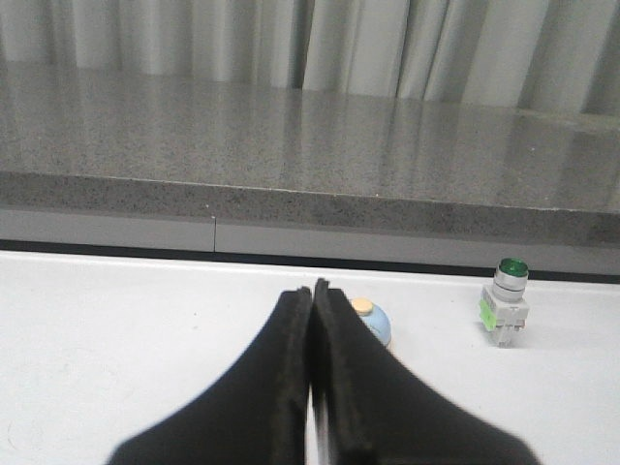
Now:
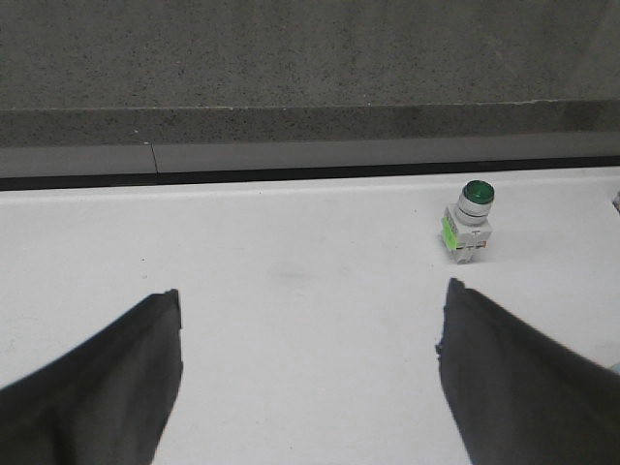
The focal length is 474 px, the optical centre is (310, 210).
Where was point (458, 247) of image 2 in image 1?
[498, 325]
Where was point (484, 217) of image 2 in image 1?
[521, 293]
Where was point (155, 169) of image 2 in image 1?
[213, 246]
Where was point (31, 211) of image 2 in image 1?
[100, 271]
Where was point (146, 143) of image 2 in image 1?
[213, 218]
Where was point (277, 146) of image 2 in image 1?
[324, 234]
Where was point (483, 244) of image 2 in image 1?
[522, 324]
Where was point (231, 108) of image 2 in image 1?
[290, 191]
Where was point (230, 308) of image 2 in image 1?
hidden
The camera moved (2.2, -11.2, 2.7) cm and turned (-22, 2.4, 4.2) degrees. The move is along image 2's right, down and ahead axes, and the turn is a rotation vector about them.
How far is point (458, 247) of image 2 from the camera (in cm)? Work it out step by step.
Same point in image 1: (498, 325)
Lens distortion: small
Without the rotation = (498, 325) rotated by (22, -2.4, -4.2) degrees = (474, 127)
Parallax in y = 127 - 247 = -120 px
Pixels from centre = 127 - 210 = -83 px
Depth = (focal length * move down - pixels from centre * move ahead) / parallax = (474 * (-11.2) - (-83) * 2.7) / (-120) = (-5308.8 - (-224.1)) / (-120) = -5084.7 / (-120) = 42.4 cm
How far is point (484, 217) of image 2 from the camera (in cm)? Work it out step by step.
Same point in image 1: (521, 293)
Lens distortion: small
Without the rotation = (521, 293) rotated by (22, -2.4, -4.2) degrees = (499, 94)
Parallax in y = 94 - 217 = -123 px
Pixels from centre = 94 - 210 = -116 px
Depth = (focal length * move down - pixels from centre * move ahead) / parallax = (474 * (-11.2) - (-116) * 2.7) / (-123) = (-5308.8 - (-313.2)) / (-123) = -4995.6 / (-123) = 40.6 cm
